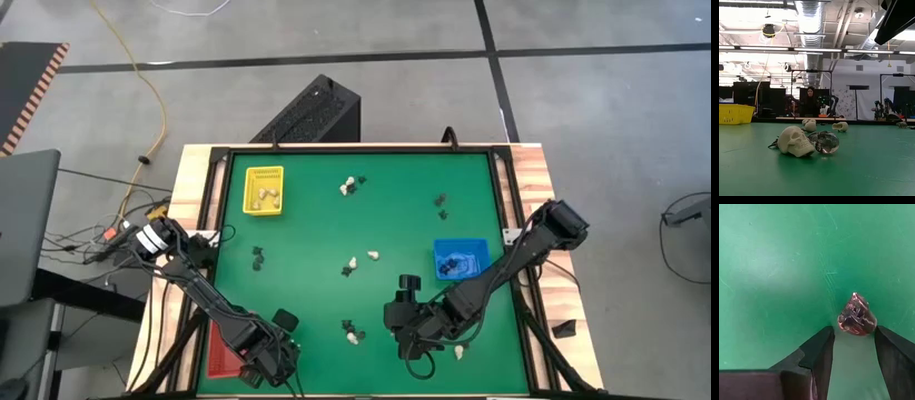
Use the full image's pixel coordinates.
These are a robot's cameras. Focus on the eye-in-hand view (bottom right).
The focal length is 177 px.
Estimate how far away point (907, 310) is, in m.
0.10
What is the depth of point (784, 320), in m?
0.10
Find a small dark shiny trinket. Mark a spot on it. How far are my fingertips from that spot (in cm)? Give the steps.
Where the fingertips would meet: pixel (853, 334), depth ≈ 11.0 cm
Small dark shiny trinket: pixel (856, 315), depth ≈ 9.8 cm
Ahead = object depth − fingertip depth = 9.8 − 11.0 = -1.2 cm
Right of the fingertips ≈ 0.1 cm
Down from the fingertips ≈ -1.2 cm
Straight-line distance = √(ahead² + right² + down²) = √((-1.2)² + 0.1² + (-1.2)²) = 1.7 cm
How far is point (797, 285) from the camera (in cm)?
9.6
